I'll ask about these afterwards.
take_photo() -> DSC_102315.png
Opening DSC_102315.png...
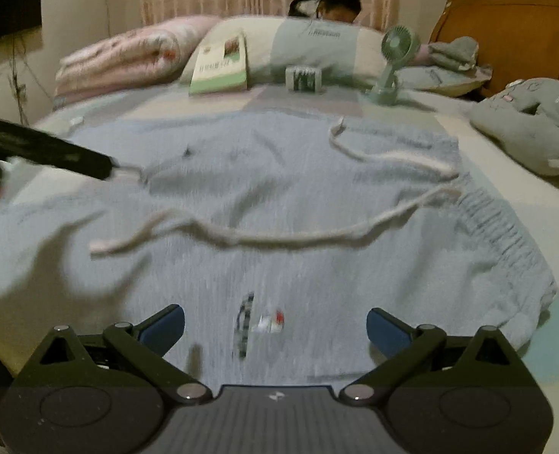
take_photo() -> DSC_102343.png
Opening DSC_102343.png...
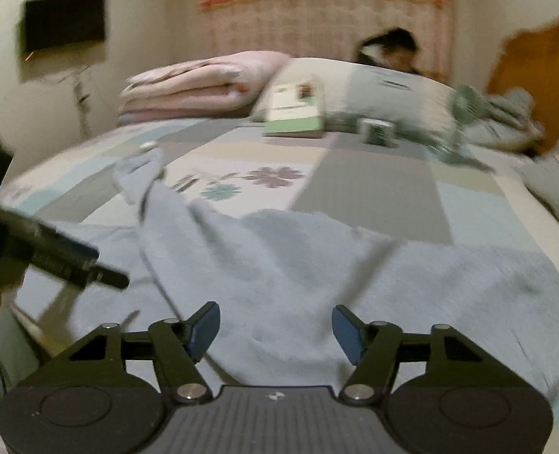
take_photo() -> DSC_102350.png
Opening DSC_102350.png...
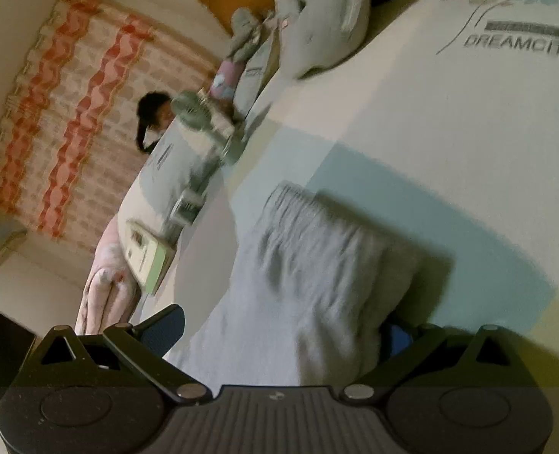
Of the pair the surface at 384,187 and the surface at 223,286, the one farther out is the surface at 223,286.
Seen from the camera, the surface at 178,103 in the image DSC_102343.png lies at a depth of 115 cm.
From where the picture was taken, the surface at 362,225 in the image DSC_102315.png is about 23 cm away.
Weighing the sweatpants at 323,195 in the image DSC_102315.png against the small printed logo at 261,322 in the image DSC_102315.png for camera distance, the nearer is the small printed logo.
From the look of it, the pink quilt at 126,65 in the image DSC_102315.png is 92 cm from the camera.
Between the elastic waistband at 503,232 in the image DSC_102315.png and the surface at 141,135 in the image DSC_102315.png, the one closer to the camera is the elastic waistband at 503,232 in the image DSC_102315.png.
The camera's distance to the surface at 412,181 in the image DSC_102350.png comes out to 16 cm.
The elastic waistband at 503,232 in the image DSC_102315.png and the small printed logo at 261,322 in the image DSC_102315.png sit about 21 cm from each other.
